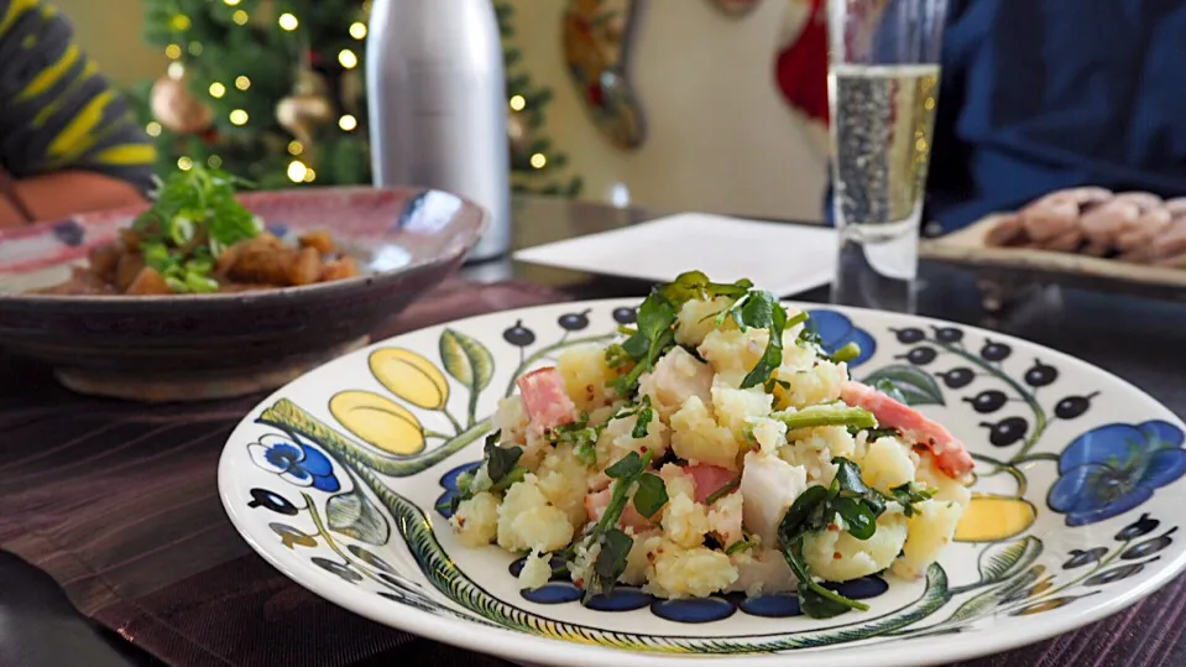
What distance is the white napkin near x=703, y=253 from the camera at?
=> Somewhere near 77.3 centimetres.
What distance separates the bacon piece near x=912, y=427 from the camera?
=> Around 40.8 centimetres.
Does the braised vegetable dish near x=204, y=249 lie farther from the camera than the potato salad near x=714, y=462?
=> yes
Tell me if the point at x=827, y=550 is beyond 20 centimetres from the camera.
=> yes
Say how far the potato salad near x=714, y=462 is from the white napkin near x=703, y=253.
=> Close to 39.3 centimetres.
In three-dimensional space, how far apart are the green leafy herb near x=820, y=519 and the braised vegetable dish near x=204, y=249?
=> Approximately 30.3 centimetres.
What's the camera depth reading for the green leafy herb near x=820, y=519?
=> The camera is 37.1 centimetres from the green leafy herb near x=820, y=519.
